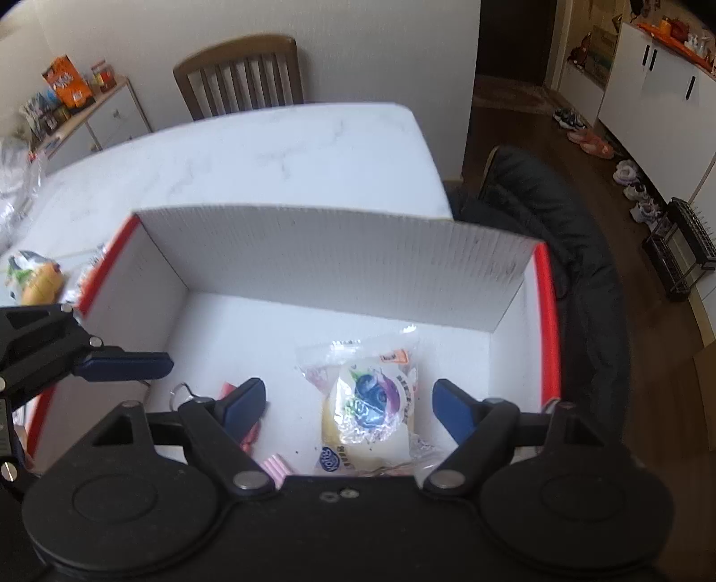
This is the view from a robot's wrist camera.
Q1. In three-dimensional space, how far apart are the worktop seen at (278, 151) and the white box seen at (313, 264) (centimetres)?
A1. Best guess: 26.4 centimeters.

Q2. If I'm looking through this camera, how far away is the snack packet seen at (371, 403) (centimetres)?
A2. Roughly 18.3 centimeters from the viewpoint.

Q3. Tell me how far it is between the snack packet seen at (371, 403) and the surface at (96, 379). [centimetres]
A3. Roughly 15.0 centimeters.

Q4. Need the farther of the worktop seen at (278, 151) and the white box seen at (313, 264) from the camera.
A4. The worktop sits farther back.

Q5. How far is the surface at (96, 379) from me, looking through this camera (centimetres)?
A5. The surface at (96, 379) sits about 12.8 centimeters away.

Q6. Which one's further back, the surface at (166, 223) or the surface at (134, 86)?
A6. The surface at (134, 86).

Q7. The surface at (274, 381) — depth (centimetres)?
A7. About 24.3 centimeters from the camera.

